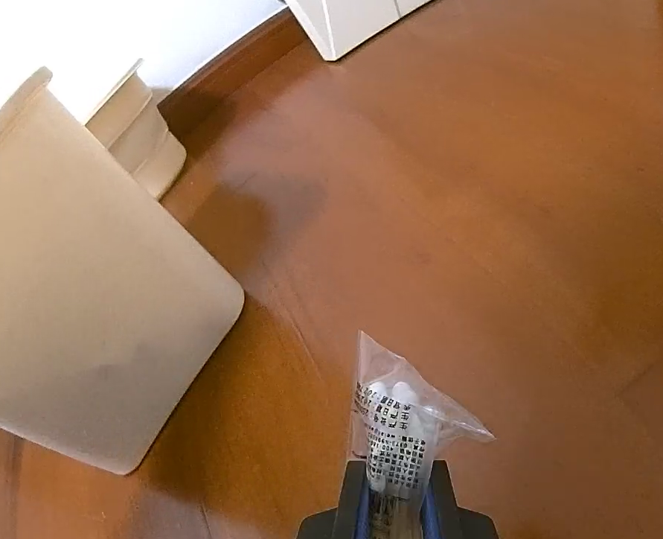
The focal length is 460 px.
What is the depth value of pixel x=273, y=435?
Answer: roughly 11.4in
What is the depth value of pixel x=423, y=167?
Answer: roughly 15.3in
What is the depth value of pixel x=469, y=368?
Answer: roughly 9.7in
